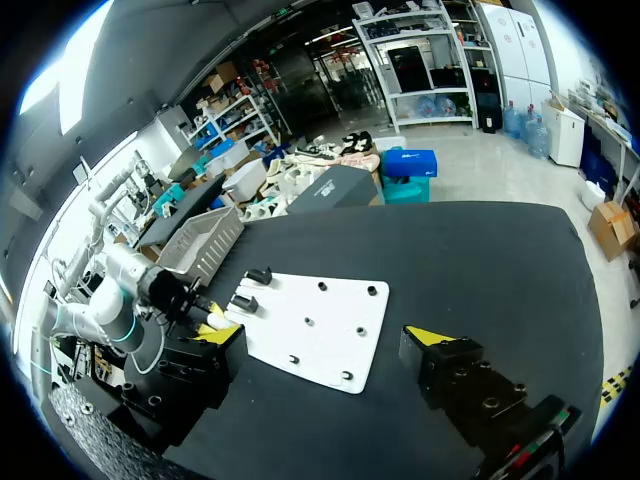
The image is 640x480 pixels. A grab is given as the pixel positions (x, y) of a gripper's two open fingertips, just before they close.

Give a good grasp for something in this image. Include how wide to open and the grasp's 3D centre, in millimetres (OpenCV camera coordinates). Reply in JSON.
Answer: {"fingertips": [[244, 318], [254, 294]], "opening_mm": 50, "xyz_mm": [-136, 100, 355]}

